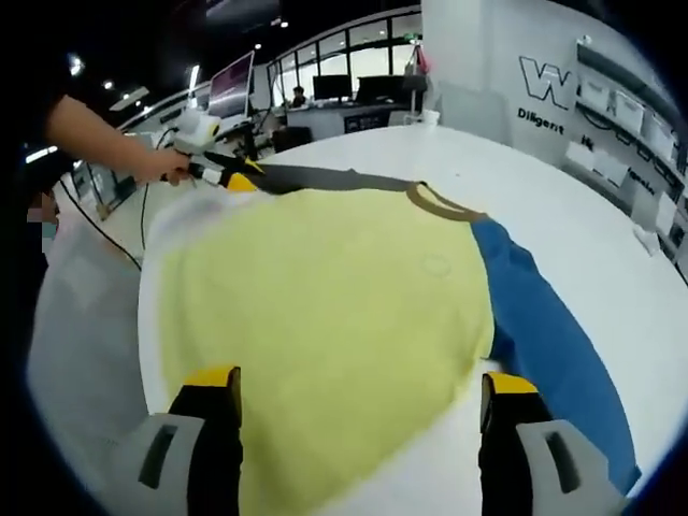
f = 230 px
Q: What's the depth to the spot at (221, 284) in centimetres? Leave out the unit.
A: 21.9
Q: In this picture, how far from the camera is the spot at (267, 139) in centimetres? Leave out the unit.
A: 356.5
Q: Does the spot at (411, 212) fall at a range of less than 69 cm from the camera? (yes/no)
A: yes
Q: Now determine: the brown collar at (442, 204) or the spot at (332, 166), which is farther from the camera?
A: spot at (332, 166)
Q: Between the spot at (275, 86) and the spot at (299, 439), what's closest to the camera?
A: spot at (299, 439)
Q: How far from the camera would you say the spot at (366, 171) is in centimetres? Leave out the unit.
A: 41.8
